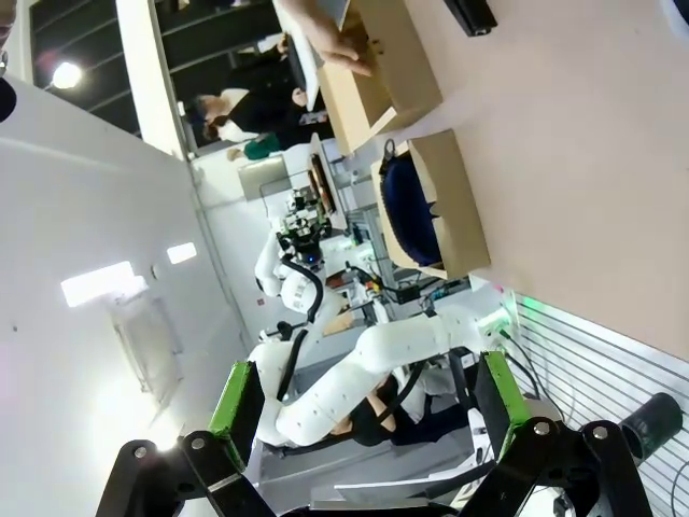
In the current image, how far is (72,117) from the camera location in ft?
8.04

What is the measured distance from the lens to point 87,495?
4.709ft

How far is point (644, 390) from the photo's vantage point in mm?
485

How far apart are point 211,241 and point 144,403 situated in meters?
3.53

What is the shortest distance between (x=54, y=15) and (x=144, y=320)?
5.97 meters

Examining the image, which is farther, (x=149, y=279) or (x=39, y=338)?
(x=149, y=279)

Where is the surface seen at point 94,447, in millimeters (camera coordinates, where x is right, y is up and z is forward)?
(-1371, -994, 1673)

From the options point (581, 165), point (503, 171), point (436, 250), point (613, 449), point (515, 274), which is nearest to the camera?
point (613, 449)

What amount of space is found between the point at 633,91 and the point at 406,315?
2529 mm

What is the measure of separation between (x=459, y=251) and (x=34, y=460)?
191.4cm

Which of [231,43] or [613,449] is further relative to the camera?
[231,43]

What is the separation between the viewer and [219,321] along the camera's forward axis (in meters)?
4.90

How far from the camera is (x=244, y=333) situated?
592.1cm

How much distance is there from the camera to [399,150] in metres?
0.65

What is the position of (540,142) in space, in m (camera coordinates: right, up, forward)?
(0.231, 0.145, 0.406)

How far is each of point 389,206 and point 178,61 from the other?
6116mm

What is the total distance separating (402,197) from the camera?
28.00 inches

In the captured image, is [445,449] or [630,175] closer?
[630,175]

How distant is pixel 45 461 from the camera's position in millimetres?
1267

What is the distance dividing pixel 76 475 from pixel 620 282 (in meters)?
2.22

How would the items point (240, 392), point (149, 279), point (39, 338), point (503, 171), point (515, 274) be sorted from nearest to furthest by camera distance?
point (240, 392), point (503, 171), point (515, 274), point (39, 338), point (149, 279)

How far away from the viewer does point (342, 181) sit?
8.341ft

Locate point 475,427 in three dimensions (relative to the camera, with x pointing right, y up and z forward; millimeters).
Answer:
(404, -498, 1096)
